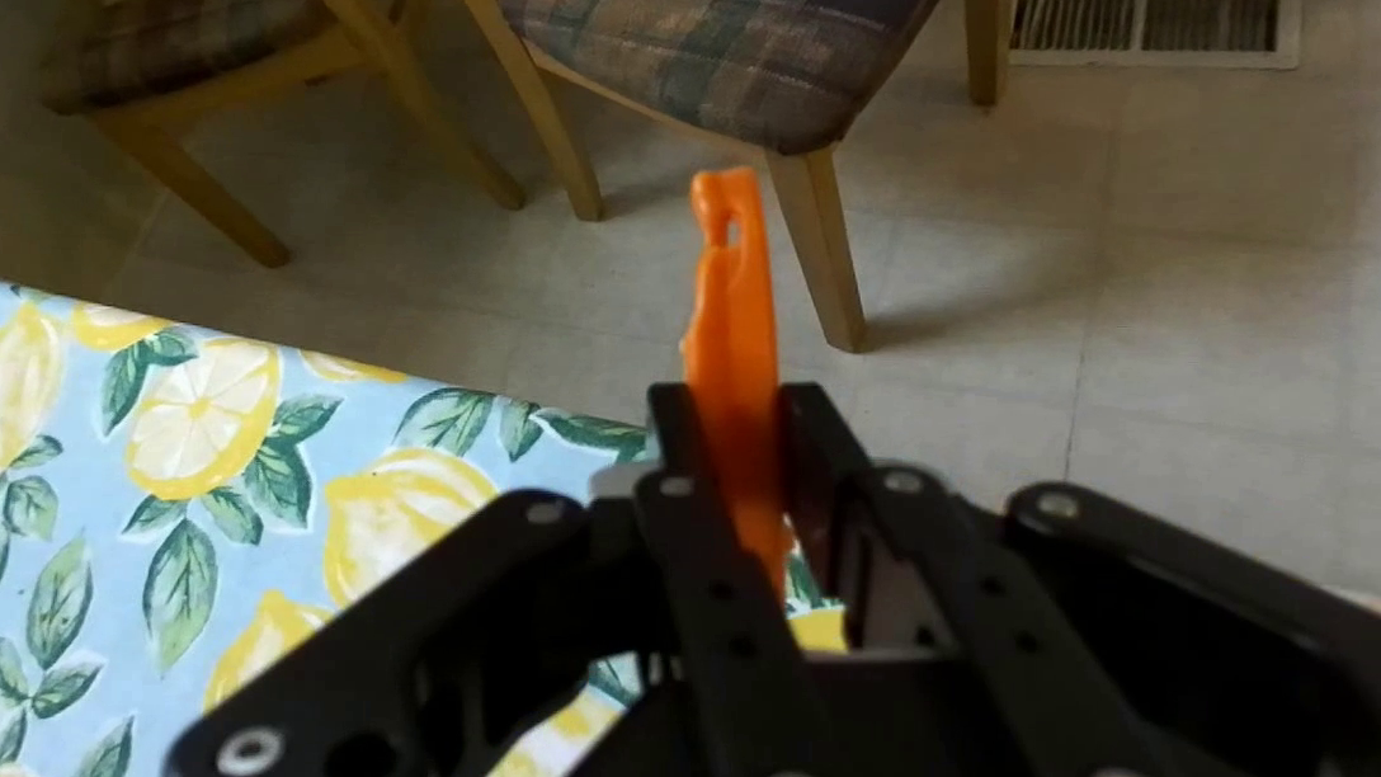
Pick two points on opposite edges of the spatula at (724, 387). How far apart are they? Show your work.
Actual span ≈ 1.6 cm
Edge pixels: (690, 390), (779, 383)
Span in the image = √((779 − 690)² + (390 − 383)²) = 89 px
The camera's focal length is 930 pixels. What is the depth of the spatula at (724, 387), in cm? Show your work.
Distance from the camera = focal length × actual span ÷ span in the image = 930 × 1.6 ÷ 89 = 16.7 cm
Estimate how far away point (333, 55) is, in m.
1.102
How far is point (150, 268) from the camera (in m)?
1.605
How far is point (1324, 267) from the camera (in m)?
0.993
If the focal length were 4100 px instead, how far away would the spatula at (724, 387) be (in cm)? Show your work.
Distance from the camera = focal length × actual span ÷ span in the image = 4100 × 1.6 ÷ 89 = 73.7 cm
